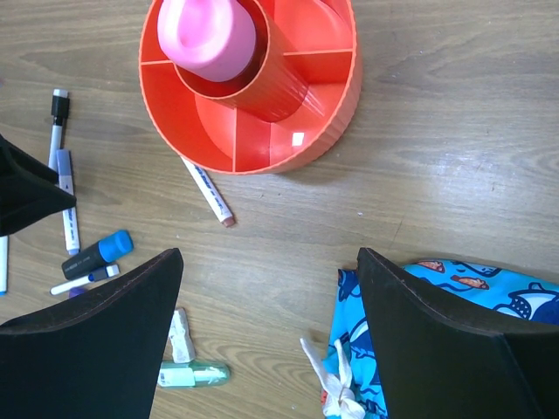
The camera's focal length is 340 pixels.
Depth-wise, along the approach, the blue fish-print cloth seen at <521, 296> lies in front of the fingers by 0.8 in.
The side of the gripper that the blue fish-print cloth seen at <521, 296> is on is the right.
